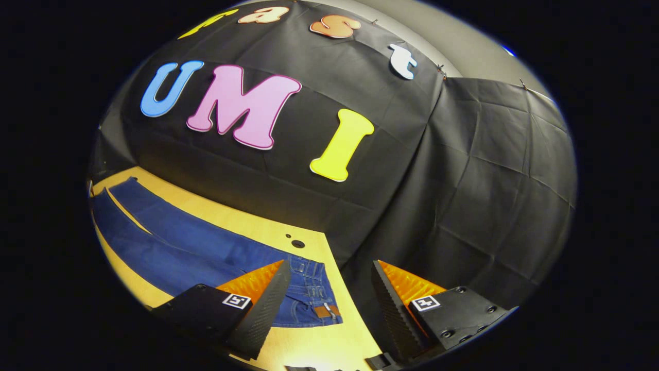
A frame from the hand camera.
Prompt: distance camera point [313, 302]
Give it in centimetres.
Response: roughly 32.1 cm

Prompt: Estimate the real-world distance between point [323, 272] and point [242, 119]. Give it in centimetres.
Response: roughly 65.9 cm

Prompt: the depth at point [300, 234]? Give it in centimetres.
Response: roughly 69.4 cm

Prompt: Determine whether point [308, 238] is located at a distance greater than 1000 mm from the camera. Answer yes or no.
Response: no

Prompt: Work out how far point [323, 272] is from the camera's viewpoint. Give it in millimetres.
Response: roughly 470 mm

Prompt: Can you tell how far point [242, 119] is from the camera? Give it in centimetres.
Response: roughly 48.5 cm

